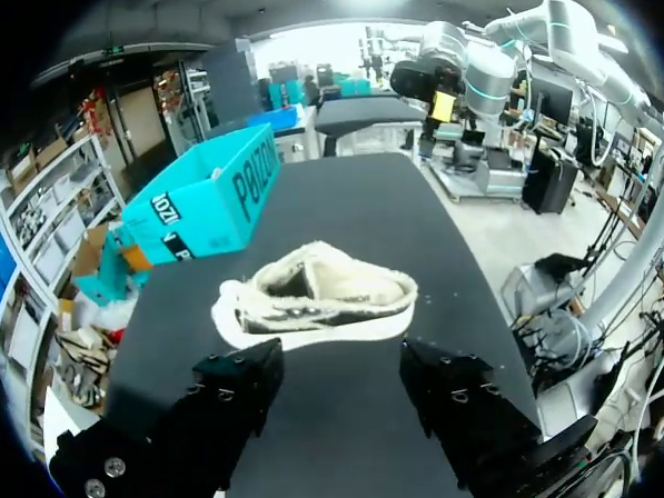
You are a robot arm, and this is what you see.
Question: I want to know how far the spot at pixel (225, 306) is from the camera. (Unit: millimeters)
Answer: ~266mm

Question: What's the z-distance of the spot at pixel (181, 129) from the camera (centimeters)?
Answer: ~290.7cm

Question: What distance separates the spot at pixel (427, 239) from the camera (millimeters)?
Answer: ~391mm

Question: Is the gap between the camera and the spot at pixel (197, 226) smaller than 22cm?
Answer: No

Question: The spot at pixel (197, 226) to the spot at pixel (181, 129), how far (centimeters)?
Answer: ~387.2cm

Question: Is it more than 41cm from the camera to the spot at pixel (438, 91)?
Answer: No

